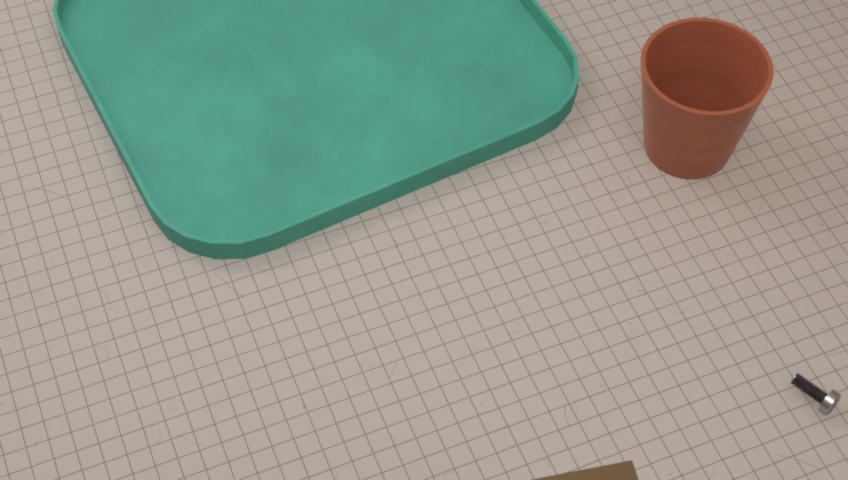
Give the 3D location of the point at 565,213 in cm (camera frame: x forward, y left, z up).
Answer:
(87.7, -9.0, 1.7)

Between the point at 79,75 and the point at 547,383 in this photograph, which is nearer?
the point at 547,383

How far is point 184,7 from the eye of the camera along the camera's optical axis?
979 millimetres

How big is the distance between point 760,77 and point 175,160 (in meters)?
0.376

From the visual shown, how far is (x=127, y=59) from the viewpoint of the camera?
0.950 m

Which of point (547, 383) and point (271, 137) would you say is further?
point (271, 137)

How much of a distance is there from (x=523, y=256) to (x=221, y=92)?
239 millimetres

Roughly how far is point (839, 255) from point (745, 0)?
22.4cm

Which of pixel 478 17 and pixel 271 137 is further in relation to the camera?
pixel 478 17

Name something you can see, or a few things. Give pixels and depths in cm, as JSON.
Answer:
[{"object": "cup", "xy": [700, 81], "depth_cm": 90.2}]

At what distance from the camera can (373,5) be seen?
38.60 inches

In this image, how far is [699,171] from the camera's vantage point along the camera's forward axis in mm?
884

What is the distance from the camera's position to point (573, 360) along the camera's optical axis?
0.814 meters

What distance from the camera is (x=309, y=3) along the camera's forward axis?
0.981 m

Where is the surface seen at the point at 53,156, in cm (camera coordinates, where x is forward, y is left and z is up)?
(90.3, 24.2, 5.5)

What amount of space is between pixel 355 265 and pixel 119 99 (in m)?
0.210

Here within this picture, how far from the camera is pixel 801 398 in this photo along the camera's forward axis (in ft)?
2.623

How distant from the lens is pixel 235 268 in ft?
2.795
